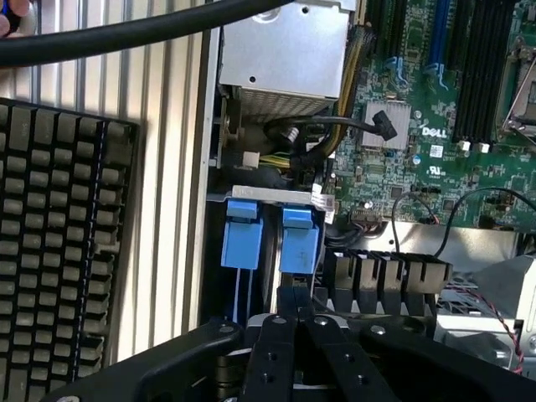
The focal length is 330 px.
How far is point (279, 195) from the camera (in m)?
0.183
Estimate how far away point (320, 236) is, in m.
0.191
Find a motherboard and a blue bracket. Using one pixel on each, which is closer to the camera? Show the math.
Motherboard: at (449, 69), depth ≈ 31.9 cm
Blue bracket: at (300, 230), depth ≈ 18.9 cm
Compare the depths: 18.9 < 31.9
Closer to the camera: blue bracket
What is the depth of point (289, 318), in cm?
11.3
